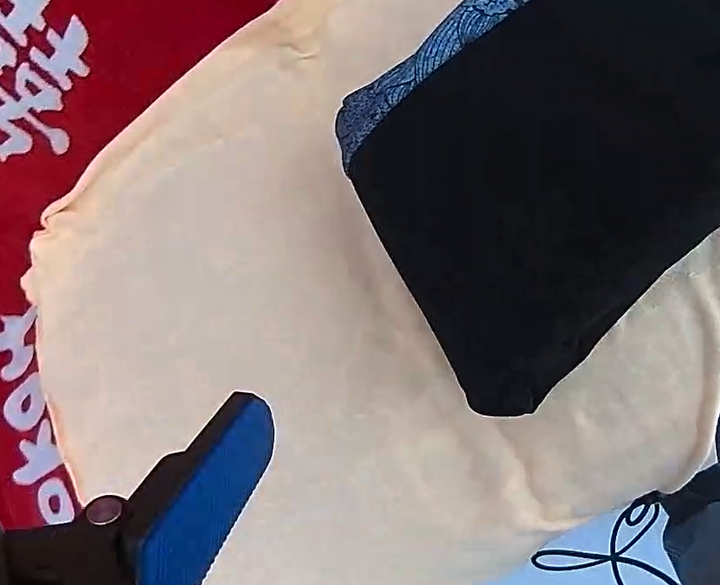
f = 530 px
[INFO] the surface at (492, 455) range from camera: 347mm
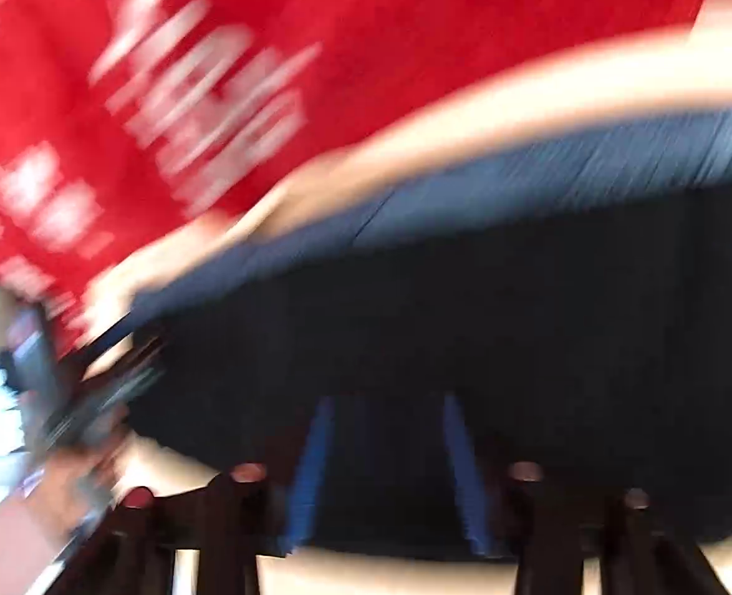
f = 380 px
[INFO] the surface at (560, 170) range from camera: 140mm
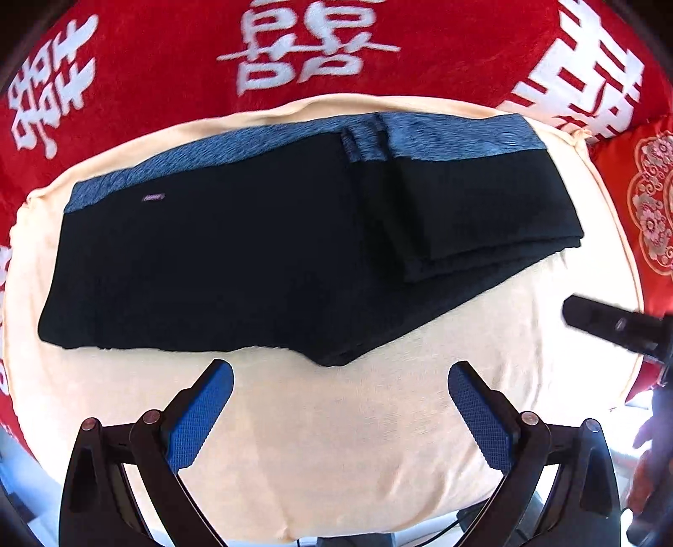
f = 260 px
[INFO] the blue patterned waistband at (236, 152) range from camera: 211mm
